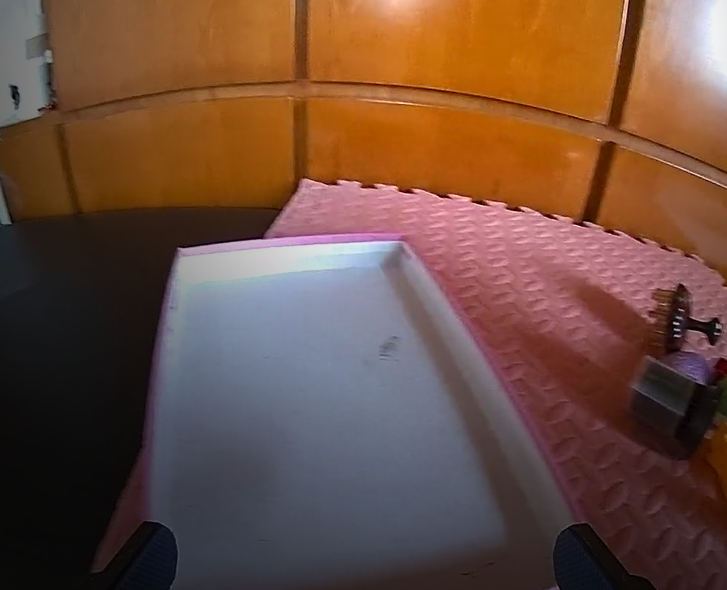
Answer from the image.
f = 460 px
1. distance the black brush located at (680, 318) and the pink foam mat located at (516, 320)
14.0 cm.
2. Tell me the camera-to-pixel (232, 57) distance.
49.5 cm.
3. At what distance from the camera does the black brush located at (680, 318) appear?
30.2 cm.
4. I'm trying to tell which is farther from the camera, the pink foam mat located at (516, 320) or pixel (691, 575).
The pink foam mat located at (516, 320).
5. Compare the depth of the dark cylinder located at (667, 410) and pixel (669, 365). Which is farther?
Pixel (669, 365).
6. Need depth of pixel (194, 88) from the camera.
52.1 cm.
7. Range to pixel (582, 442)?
24.6 cm.
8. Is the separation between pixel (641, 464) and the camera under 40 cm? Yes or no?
Yes.
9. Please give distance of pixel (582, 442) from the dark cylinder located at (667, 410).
6.4 cm.
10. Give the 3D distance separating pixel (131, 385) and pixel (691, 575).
38.5 cm.
